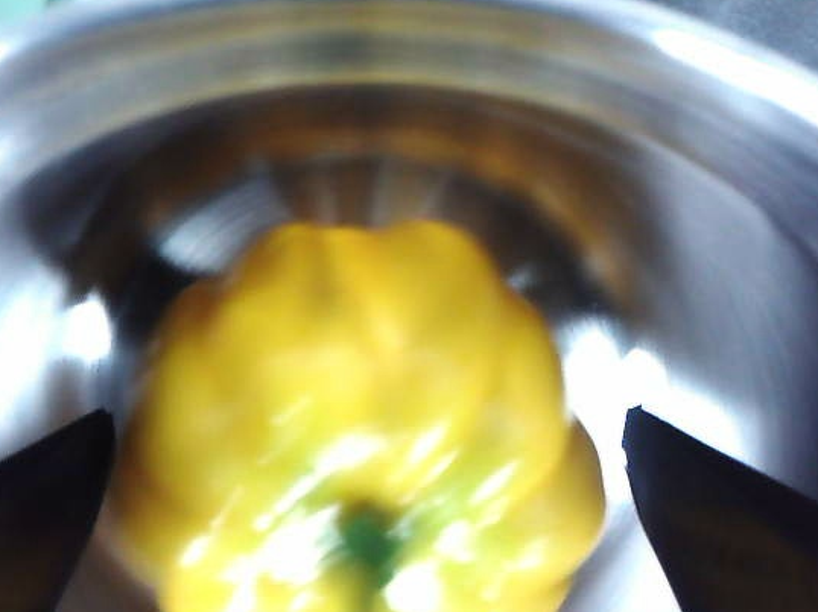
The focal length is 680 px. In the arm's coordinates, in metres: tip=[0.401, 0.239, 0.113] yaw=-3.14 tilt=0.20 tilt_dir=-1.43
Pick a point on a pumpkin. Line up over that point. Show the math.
Pumpkin: at (362, 474)
Going straight down, the gripper lands at: (372, 431)
Offset right in the picture ≈ -0.001 m
Offset up in the picture ≈ 0.007 m, after correcting for the viewing angle (in raw pixels, the point is below the landing spot)
Picture right, in the arm's axes = (cos(yaw), sin(yaw)) = (cos(-3.14), sin(-3.14)) = (-1.000, -0.002)
Picture up, in the arm's axes = (-sin(yaw), cos(yaw)) = (0.002, -1.000)
Move = offset right × picture right + offset up × picture up = -0.001 × (-1.000, -0.002) + 0.007 × (0.002, -1.000) = (0.001, -0.007) m
Target = tip + move = (0.401, 0.239) + (0.001, -0.007) = (0.402, 0.232) m
Distance to move = √(0.001² + (-0.007)²) = 0.007 m
Lined up before moving (within 0.02 m)? 0.007 < 0.02, so yes
